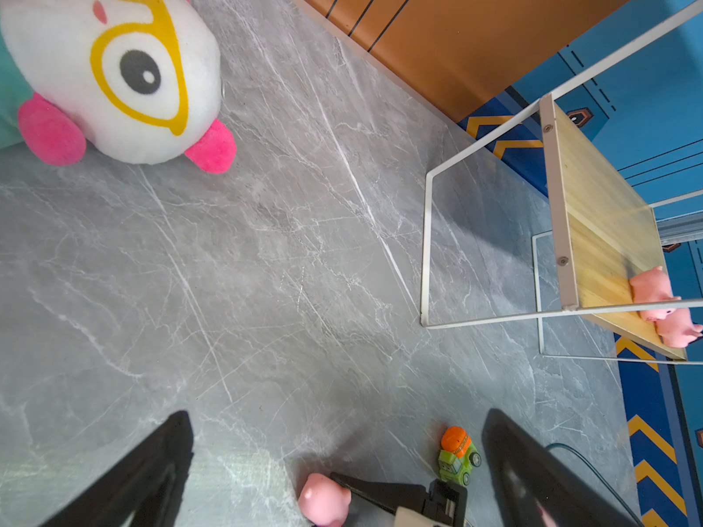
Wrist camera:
What's the forward offset of the white-headed plush doll at pixel [52, 73] from the fingertips along the tool axis (centimetres)? Digits only.
=> 11.9
The pink pig at pixel [324, 498]: how do the jaws need to move on all three axes to get there (centimetres)? Digits only. Positive means right and down and forward.
=> -1.2, 17.2, 6.4
The white-headed plush doll at pixel [52, 73], relative to the gripper: left side or right side?
=> left
